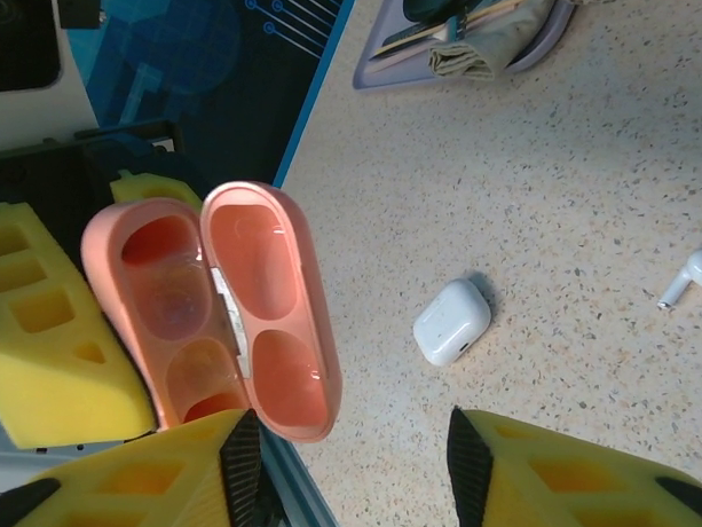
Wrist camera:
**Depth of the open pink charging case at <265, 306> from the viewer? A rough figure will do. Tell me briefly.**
About 0.10 meters.

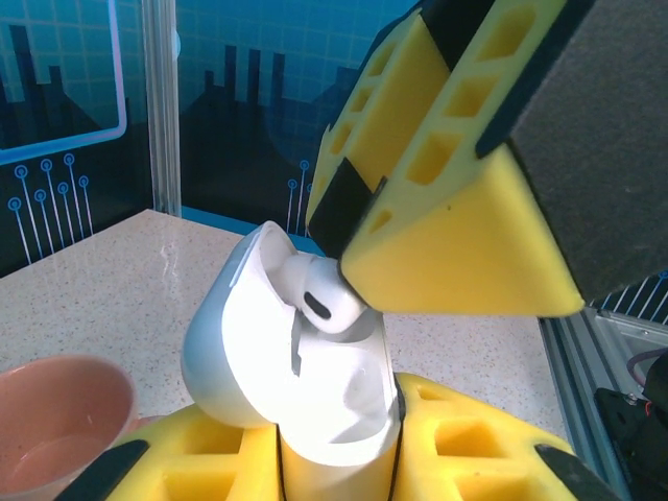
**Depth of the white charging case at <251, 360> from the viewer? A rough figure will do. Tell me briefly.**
About 0.07 meters.

